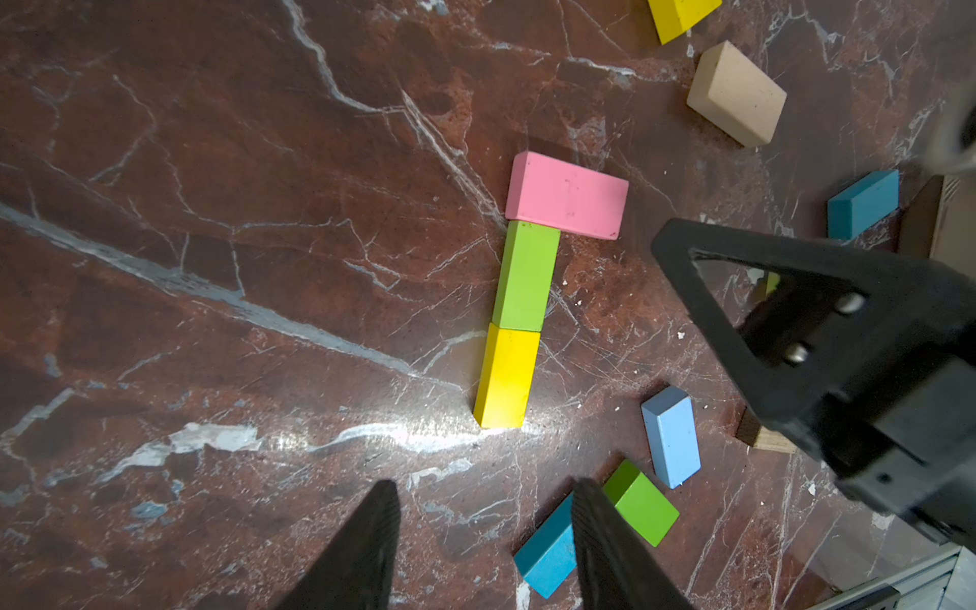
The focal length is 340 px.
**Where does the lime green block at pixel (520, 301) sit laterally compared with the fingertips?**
Maybe 17 millimetres to the right.

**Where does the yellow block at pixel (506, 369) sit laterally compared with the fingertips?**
Maybe 10 millimetres to the right.

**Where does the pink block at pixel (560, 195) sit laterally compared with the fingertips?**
Maybe 36 millimetres to the right.

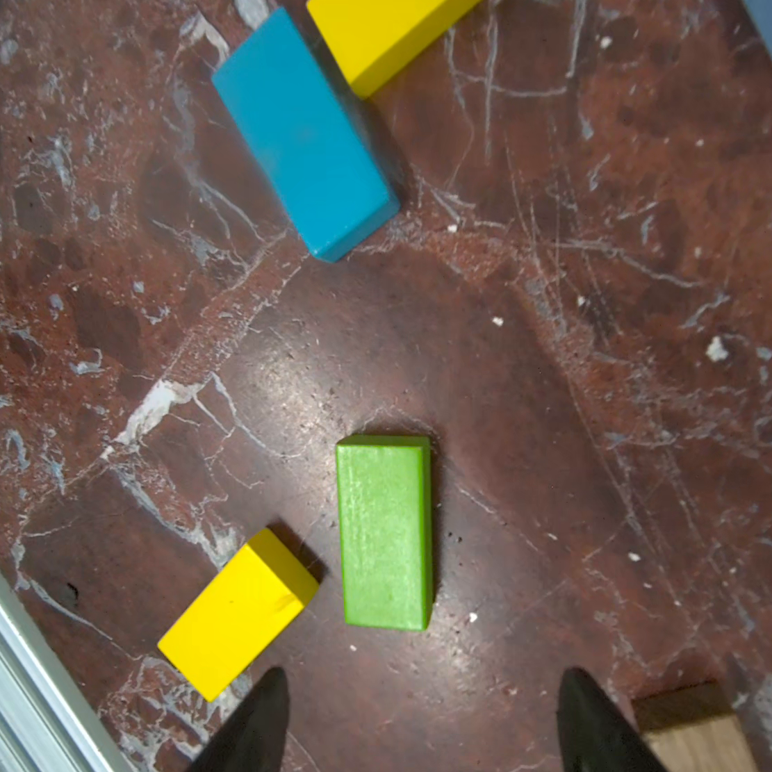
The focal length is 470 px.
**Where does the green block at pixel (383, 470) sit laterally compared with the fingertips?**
Maybe 13 millimetres to the left.

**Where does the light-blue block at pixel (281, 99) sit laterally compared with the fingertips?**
Maybe 43 millimetres to the left.

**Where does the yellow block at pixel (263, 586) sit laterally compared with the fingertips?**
Maybe 57 millimetres to the left.

